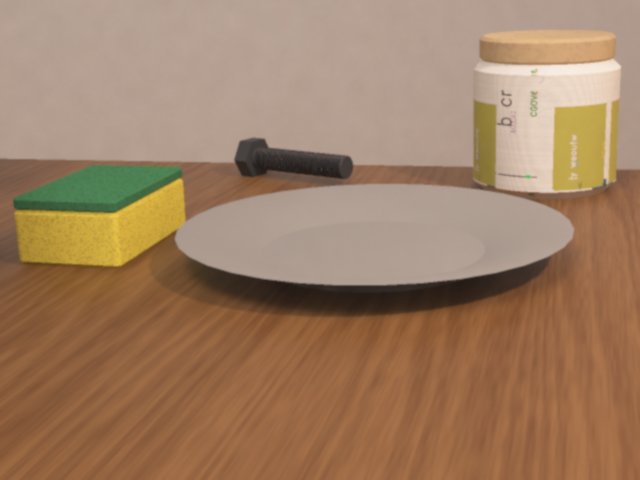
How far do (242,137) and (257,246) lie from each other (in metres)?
2.733

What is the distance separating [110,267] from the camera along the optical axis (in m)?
0.514

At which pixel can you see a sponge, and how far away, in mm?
(99, 215), 507 mm

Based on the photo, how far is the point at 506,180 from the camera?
62.8 cm

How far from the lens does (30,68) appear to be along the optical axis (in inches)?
123.07

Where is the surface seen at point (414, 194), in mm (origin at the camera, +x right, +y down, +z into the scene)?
(54, -26, 593)

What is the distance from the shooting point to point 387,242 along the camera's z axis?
20.85 inches

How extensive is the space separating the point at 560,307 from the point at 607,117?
220mm

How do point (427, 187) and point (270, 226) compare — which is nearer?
point (270, 226)

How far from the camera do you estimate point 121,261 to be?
51.2cm

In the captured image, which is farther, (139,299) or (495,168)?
(495,168)

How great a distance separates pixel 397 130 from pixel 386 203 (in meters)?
2.707

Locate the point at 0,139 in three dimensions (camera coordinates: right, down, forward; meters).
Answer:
(-0.976, -0.307, 3.173)

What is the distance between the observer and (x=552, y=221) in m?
0.517

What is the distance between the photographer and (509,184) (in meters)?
0.627

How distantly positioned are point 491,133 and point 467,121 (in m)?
2.688

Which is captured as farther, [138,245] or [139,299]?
[138,245]

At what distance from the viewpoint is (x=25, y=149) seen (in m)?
3.187

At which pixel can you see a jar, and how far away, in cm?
[546,113], 60.7 cm
